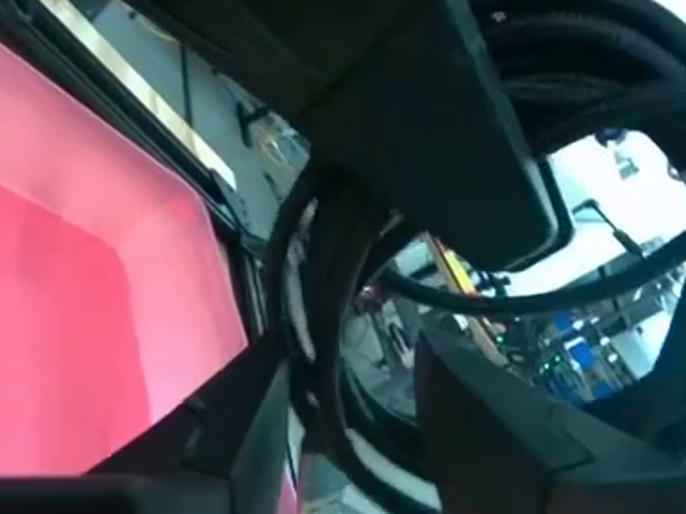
the spot at pixel column 4, row 157 camera depth	31.2 cm.
distance camera to the spot at pixel column 250, row 282	54.0 cm.
true distance the spot at pixel column 4, row 352 to the spot at pixel column 250, row 282	29.1 cm.
camera depth of the spot at pixel column 6, row 384	25.0 cm.
far object the spot at pixel column 311, row 368 vs the spot at pixel column 163, row 257	The spot at pixel column 163, row 257.
